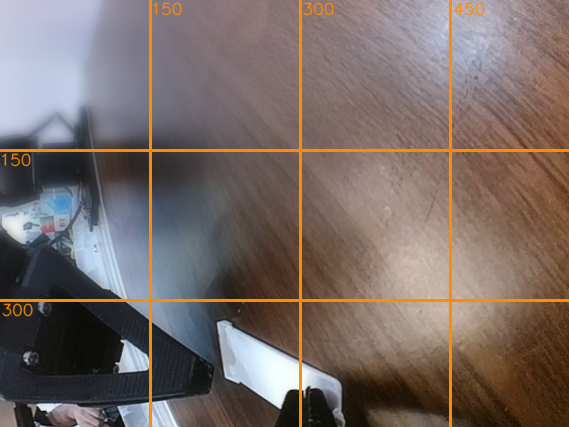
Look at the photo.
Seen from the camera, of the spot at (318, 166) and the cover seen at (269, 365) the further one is the cover seen at (269, 365).
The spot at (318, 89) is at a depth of 3 inches.
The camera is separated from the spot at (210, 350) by 6 inches.
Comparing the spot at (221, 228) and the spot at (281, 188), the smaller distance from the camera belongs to the spot at (281, 188).
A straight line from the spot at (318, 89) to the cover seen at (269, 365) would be 3 inches long.
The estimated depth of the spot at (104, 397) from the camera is 4 inches.
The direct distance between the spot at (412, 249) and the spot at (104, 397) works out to 5 inches.
